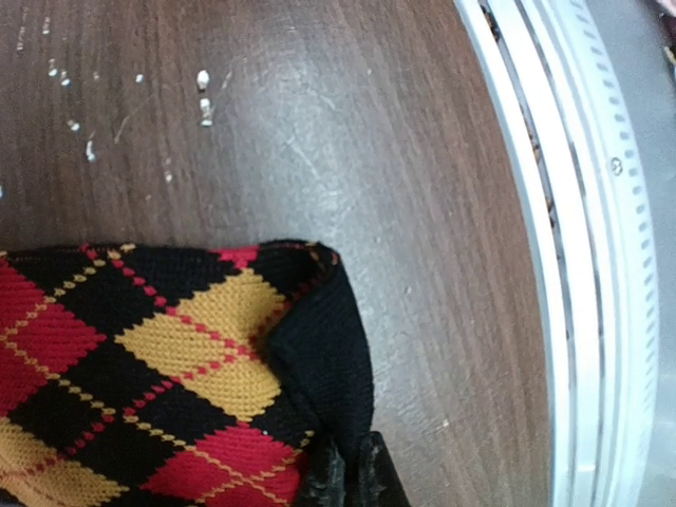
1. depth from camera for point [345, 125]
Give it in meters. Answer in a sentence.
The estimated depth of point [345, 125] from the camera is 0.098 m.
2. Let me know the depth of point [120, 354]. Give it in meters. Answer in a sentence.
The range from the camera to point [120, 354] is 0.070 m.
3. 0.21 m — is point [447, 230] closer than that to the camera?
Yes.
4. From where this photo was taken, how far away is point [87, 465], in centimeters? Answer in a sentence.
The camera sees point [87, 465] at a depth of 6.4 cm.
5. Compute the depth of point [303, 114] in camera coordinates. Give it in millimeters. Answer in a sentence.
From the viewpoint of this photo, point [303, 114] is 93 mm away.
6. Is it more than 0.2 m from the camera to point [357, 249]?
No.
